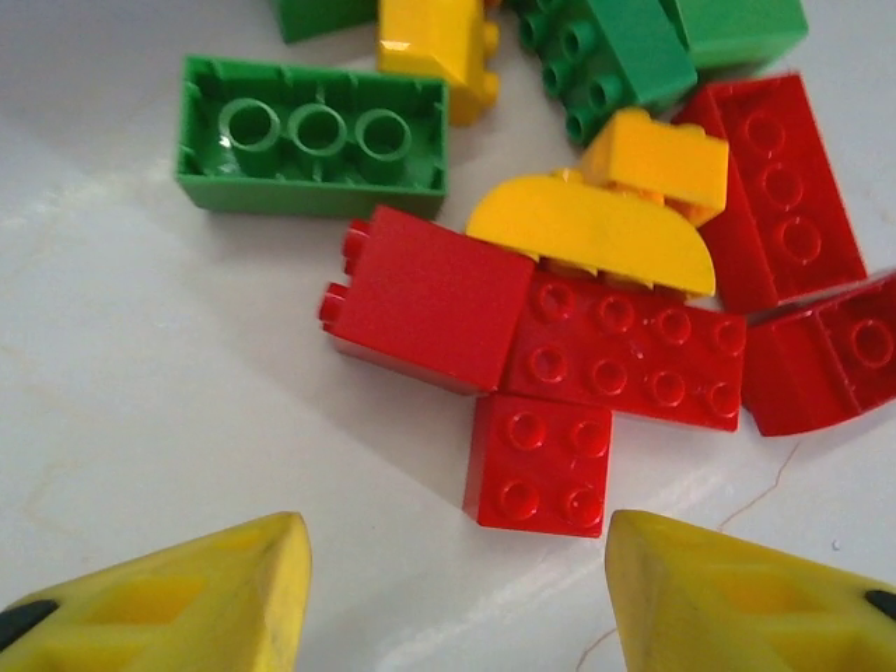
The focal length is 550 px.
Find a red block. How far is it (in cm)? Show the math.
Position in the image: (781, 244)
Edge pixels: (729, 83), (797, 297)
Apparent span = √((797 − 729)² + (297 − 83)²) = 225 px
Physical span ≈ 6.3 cm
Depth = focal length × physical span / apparent span = 550 × 6.3 / 225 = 15.4 cm
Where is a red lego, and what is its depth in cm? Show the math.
Position in the image: (539, 455)
Edge pixels: (471, 457), (607, 473)
Apparent span = √((607 − 471)² + (473 − 457)²) = 137 px
Physical span ≈ 3.4 cm
Depth = focal length × physical span / apparent span = 550 × 3.4 / 137 = 13.6 cm
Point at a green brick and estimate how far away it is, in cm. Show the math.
Position in the image: (277, 139)
Edge pixels: (181, 131), (445, 155)
Apparent span = √((445 − 181)² + (155 − 131)²) = 265 px
Physical span ≈ 6.3 cm
Depth = focal length × physical span / apparent span = 550 × 6.3 / 265 = 13.1 cm
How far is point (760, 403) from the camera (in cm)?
16.0
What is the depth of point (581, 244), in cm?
13.2
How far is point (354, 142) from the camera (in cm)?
13.8
